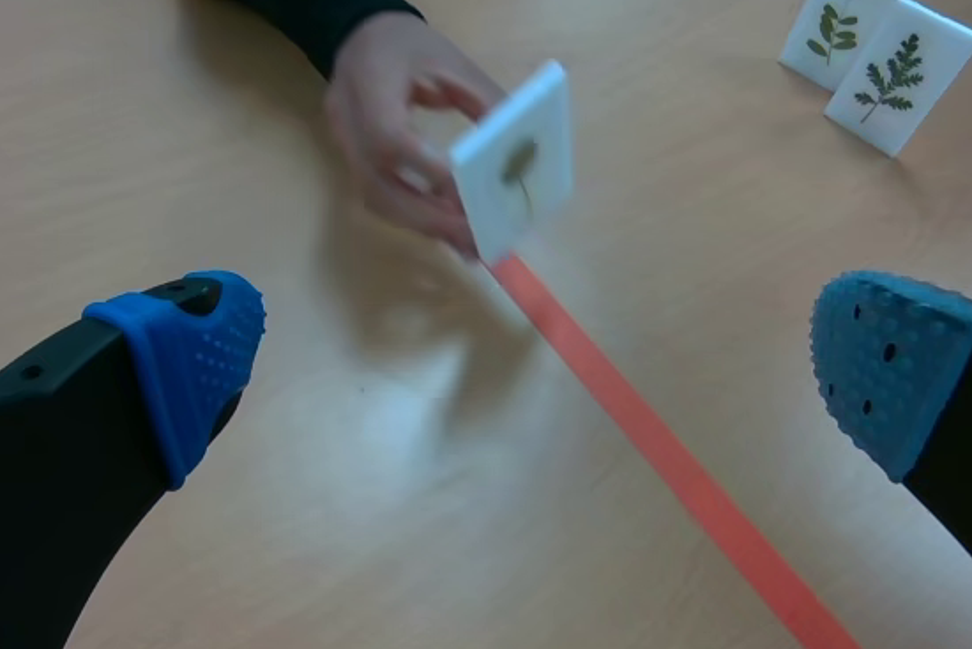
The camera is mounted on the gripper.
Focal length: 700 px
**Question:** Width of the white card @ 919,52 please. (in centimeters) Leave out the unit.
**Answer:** 5.4

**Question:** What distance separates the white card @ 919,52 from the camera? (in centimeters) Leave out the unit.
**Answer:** 42.2

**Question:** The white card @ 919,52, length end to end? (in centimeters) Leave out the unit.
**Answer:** 8.6

